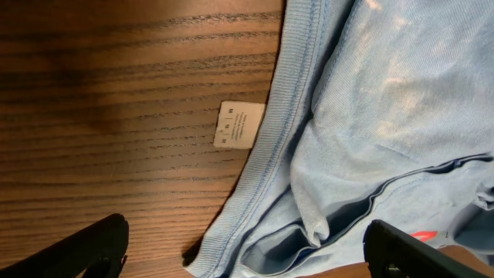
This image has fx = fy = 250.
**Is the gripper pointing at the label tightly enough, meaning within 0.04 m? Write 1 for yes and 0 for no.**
1

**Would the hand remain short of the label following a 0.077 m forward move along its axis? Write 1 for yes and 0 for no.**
0

